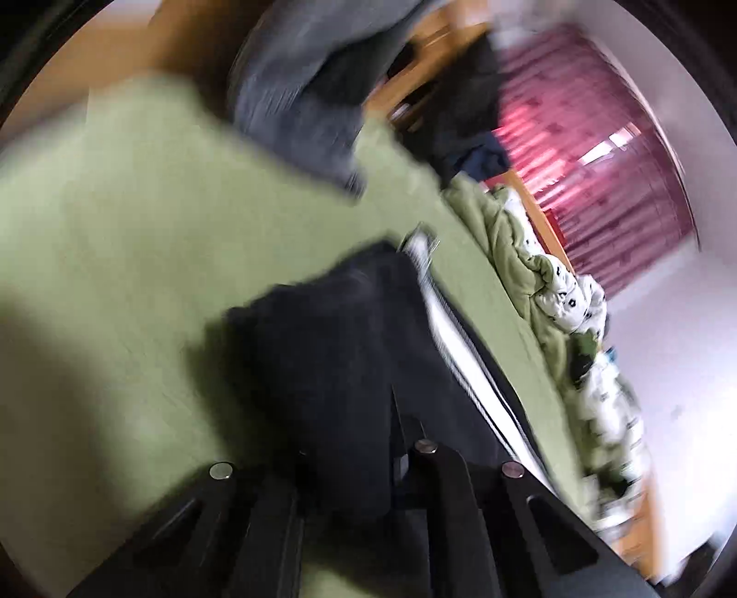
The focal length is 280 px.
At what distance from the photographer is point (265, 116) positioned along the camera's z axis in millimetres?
170

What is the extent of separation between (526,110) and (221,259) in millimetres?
2627

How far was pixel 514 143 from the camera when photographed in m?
1.74

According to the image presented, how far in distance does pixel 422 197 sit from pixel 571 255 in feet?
7.57

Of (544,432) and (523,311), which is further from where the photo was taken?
(523,311)

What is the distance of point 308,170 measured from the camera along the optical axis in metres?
0.19

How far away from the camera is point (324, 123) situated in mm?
236

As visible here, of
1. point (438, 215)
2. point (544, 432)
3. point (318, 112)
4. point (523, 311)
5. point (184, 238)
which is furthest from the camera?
point (523, 311)

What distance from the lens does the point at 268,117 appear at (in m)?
0.17

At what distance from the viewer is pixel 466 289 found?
1.260 feet

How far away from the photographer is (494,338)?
0.38 m

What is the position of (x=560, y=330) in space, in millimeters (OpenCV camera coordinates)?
(626, 36, 744)

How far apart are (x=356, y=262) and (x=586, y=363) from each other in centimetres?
92.7

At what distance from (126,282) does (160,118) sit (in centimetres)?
10.3

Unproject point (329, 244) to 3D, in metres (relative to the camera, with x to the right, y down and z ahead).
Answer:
(-0.020, -0.045, 0.166)

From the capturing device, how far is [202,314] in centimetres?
8.1

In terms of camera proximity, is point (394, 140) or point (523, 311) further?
point (523, 311)

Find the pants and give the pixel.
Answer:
(332,331)
